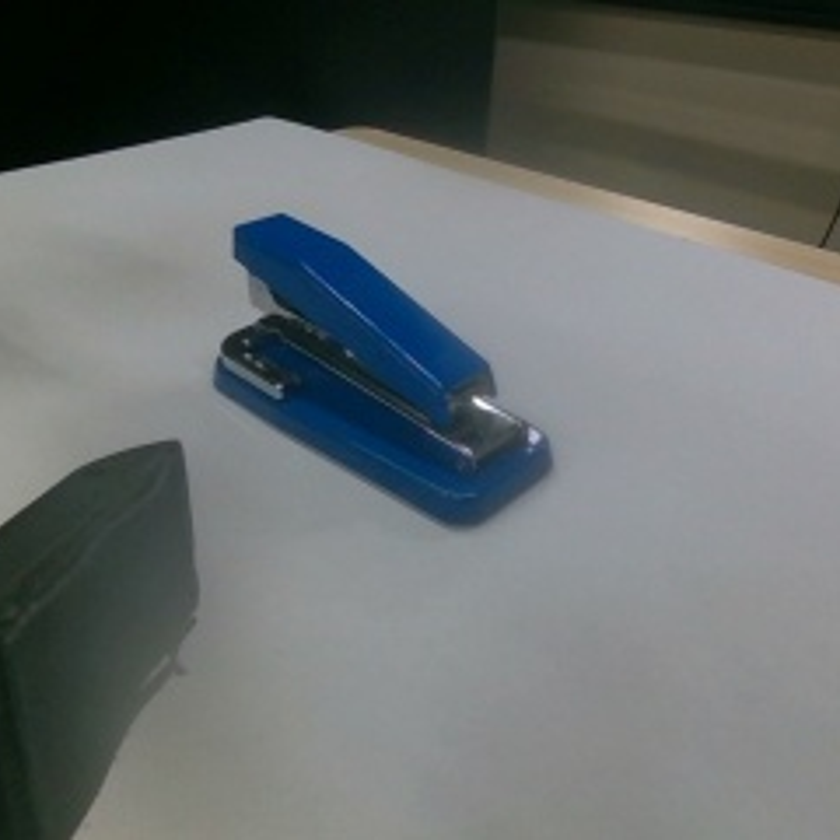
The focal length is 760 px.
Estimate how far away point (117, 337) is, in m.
0.32
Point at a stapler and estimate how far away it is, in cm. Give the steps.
Position in the image: (344, 369)
Endpoints: (329, 454), (417, 306)
Apparent size = √((417 − 329)² + (454 − 306)²) = 172 px
Real size ≈ 5.7 cm
Depth = focal length × real size ÷ apparent size = 760 × 5.7 ÷ 172 = 25.2 cm
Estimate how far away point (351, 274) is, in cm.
25.6
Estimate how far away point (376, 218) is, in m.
0.45
